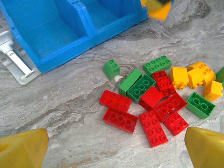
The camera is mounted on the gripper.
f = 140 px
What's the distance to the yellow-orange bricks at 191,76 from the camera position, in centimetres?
30.1 cm
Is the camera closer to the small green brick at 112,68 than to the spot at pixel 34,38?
yep
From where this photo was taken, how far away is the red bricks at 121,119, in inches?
10.8 in
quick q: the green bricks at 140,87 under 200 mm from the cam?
nope
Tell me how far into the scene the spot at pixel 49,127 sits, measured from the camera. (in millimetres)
288 mm
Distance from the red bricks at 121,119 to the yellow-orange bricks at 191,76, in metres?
0.180 m
